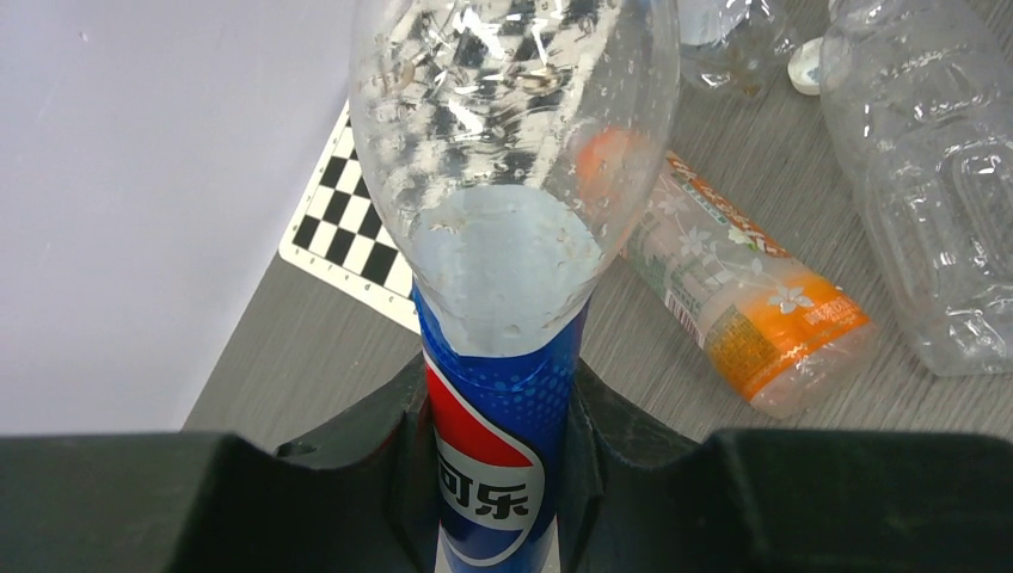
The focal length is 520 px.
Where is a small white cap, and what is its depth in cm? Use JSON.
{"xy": [803, 65], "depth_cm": 29.4}
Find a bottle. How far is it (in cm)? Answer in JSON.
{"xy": [916, 74], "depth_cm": 21.7}
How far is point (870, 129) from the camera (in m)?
0.228
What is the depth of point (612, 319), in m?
0.330
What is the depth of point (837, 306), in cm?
21.3
